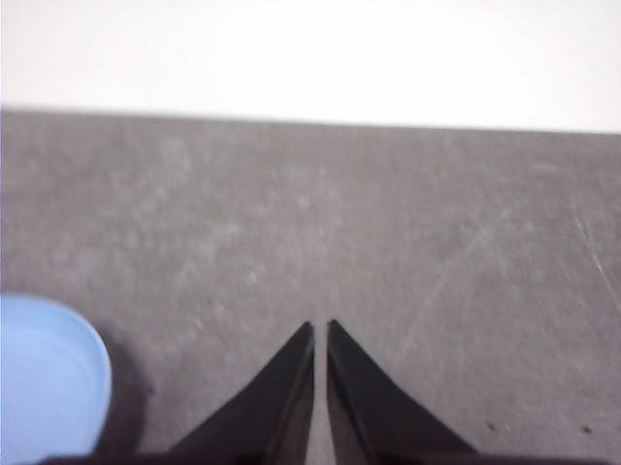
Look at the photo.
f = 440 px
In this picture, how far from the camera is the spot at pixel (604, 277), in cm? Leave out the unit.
37.2

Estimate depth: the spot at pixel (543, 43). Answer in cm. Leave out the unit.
62.5

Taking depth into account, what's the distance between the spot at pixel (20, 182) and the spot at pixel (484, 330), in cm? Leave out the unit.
50.7

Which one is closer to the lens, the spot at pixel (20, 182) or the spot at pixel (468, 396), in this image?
spot at pixel (468, 396)

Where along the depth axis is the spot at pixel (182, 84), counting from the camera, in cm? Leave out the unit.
68.9

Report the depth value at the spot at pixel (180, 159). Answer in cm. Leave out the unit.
57.1

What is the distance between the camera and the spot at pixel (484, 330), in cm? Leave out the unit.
31.2

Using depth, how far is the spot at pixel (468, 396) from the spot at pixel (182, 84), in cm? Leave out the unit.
61.7

